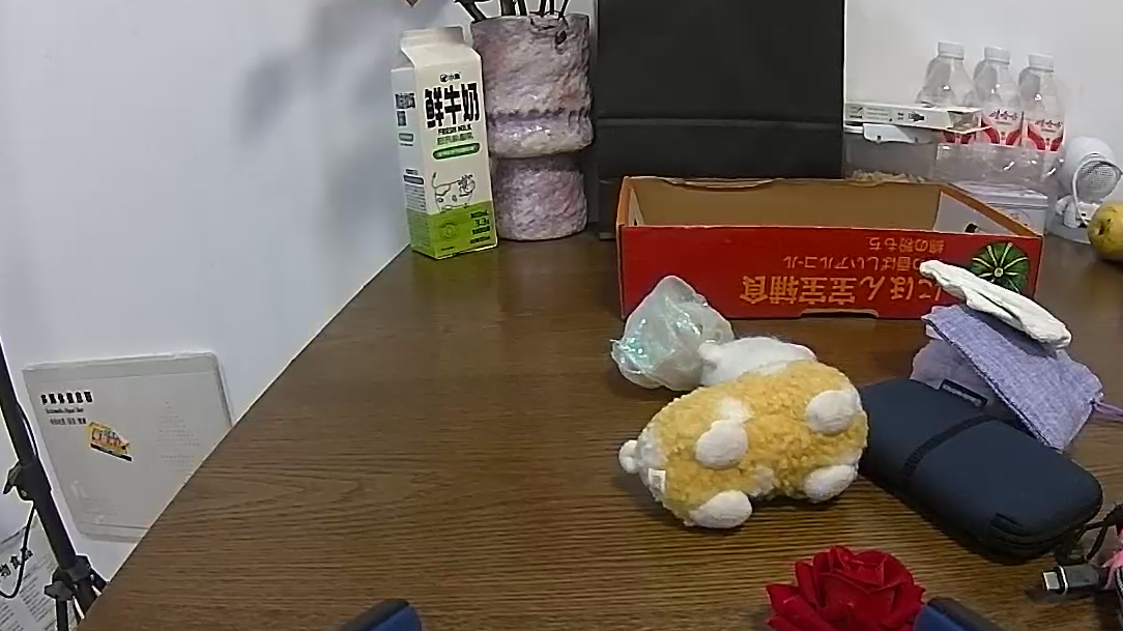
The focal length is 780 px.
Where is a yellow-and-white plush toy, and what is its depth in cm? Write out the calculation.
Location: (773, 423)
Edges: (689, 524), (818, 361)
Apparent size = sqrt((818 - 689)^2 + (524 - 361)^2) = 208 px
Real size ≈ 9.2 cm
Distance = focal length * real size / apparent size = 780 * 9.2 / 208 = 34.5 cm
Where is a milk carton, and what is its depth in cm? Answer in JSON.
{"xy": [439, 73], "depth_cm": 67.5}
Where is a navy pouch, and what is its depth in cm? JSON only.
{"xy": [997, 489], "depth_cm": 31.0}
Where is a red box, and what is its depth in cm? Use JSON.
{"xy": [773, 246], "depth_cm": 54.0}
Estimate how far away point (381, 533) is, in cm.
33.4
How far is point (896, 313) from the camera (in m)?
0.567
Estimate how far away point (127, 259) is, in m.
0.892
